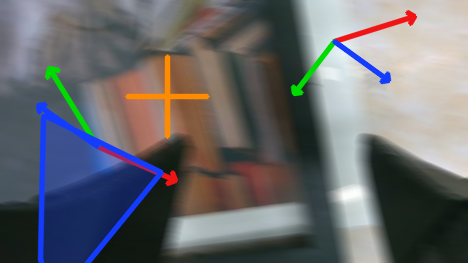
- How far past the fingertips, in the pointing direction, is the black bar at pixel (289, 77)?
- 5.1 cm.
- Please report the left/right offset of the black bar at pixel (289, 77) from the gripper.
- Right by 0.8 cm.
